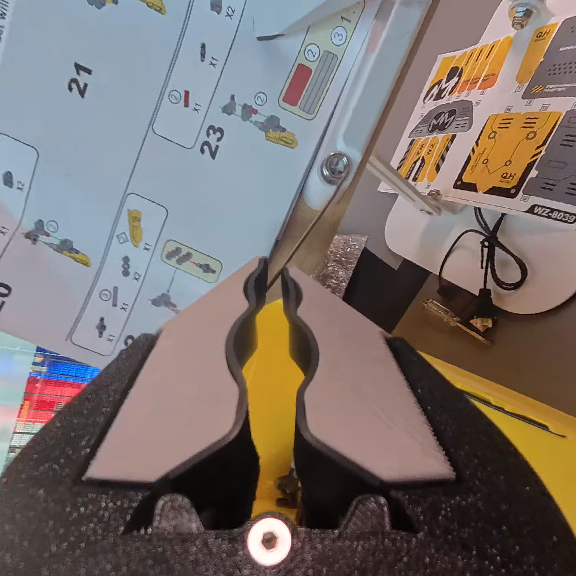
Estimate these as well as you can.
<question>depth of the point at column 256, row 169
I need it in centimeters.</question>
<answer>15.5 cm</answer>
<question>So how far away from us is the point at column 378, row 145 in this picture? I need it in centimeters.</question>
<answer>39.4 cm</answer>
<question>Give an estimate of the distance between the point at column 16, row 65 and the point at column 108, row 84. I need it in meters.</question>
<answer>0.036 m</answer>
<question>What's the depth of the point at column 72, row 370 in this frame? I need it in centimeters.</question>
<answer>425.7 cm</answer>
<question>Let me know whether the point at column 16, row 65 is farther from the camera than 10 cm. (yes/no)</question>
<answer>Yes</answer>
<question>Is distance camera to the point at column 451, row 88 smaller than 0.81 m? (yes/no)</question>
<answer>Yes</answer>
